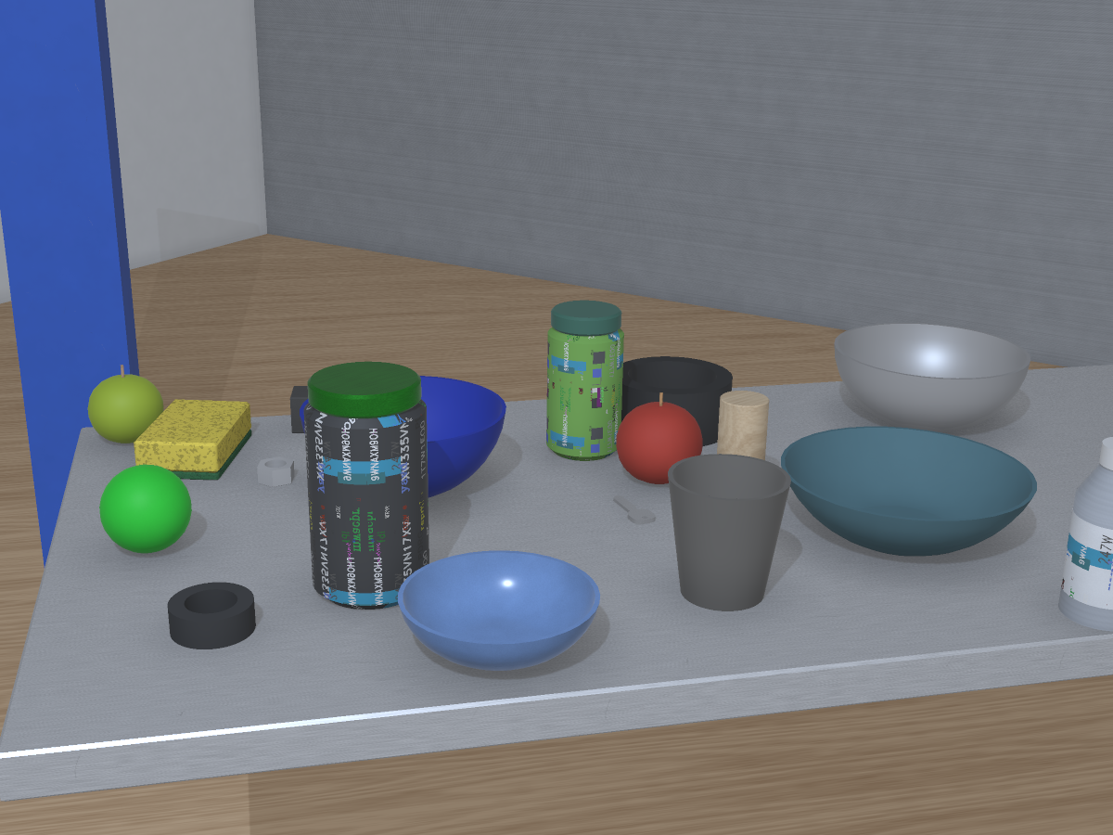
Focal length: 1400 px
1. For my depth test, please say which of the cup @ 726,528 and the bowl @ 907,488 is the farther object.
The bowl.
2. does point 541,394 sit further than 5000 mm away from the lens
No.
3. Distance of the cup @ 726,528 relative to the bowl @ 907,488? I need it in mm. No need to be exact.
About 254 mm.
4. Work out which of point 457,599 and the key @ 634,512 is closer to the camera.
Point 457,599.
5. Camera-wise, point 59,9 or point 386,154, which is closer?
Point 59,9.
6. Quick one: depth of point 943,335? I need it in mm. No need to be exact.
About 1290 mm.
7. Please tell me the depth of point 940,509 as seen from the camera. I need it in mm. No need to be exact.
About 1039 mm.
